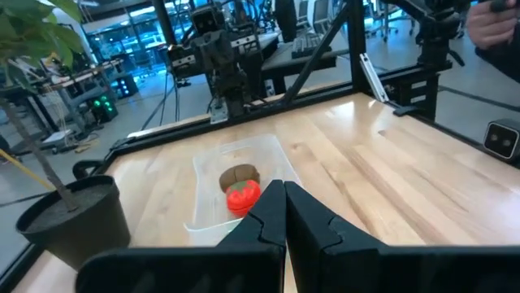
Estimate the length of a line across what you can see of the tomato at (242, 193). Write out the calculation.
Physical size ≈ 5.1 cm
Edges: (230, 209), (253, 180)
Size in the image = √((253 - 230)² + (209 - 180)²) = 37 px
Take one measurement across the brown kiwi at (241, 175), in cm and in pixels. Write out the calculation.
Physical size ≈ 6.2 cm
Edges: (219, 181), (257, 172)
Size in the image = √((257 - 219)² + (181 - 172)²) = 39 px
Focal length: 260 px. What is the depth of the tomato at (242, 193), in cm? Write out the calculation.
Distance = focal length · physical size / size in the image = 260 · 5.1 / 37 = 35.8 cm
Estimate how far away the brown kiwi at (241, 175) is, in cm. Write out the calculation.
Distance = focal length · physical size / size in the image = 260 · 6.2 / 39 = 41.3 cm
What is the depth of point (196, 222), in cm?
41.3
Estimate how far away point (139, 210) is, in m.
0.475
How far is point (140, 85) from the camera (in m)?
5.339
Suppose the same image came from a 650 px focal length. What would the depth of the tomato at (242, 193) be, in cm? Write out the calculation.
Distance = focal length · physical size / size in the image = 650 · 5.1 / 37 = 89.6 cm
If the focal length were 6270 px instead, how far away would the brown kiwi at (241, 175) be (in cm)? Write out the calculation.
Distance = focal length · physical size / size in the image = 6270 · 6.2 / 39 = 996.8 cm
